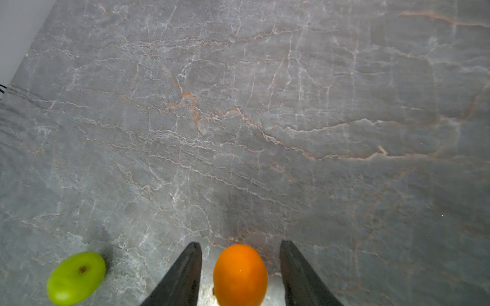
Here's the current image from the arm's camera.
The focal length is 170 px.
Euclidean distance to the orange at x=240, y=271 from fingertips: 10 mm
